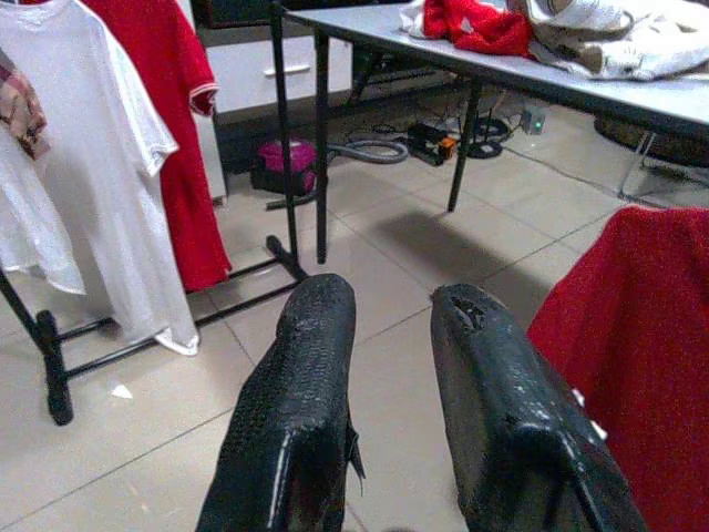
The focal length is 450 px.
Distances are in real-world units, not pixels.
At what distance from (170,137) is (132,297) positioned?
1.280 ft

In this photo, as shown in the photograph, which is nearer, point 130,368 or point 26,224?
point 26,224

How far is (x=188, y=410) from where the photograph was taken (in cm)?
94.1

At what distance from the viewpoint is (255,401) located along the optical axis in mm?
62

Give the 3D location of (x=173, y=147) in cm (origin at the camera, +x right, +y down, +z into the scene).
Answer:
(-32.8, -20.9, 79.6)

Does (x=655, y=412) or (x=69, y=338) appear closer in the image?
(x=655, y=412)

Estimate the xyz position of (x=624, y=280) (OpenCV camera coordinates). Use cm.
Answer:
(20.3, 1.2, 33.9)

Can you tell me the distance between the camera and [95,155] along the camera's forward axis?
79.5cm

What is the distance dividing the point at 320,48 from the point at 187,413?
0.83m

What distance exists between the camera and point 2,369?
101.2 centimetres

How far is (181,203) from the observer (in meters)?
0.90

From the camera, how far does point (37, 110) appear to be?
68.0 cm

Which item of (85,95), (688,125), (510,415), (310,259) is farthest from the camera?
(310,259)

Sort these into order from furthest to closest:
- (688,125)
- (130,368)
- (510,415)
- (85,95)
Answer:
(130,368) > (85,95) > (688,125) > (510,415)

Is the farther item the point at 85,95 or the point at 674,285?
the point at 85,95

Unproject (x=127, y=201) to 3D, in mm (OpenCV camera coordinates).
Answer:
(-434, -121, 845)

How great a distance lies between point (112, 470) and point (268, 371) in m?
0.97

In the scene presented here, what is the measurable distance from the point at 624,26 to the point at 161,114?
28.74 inches

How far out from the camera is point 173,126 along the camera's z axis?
80.5 cm

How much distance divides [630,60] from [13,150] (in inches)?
36.81

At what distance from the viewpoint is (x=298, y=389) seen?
0.203 feet

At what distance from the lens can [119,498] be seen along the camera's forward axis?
0.81 metres

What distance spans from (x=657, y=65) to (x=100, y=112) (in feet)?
2.73
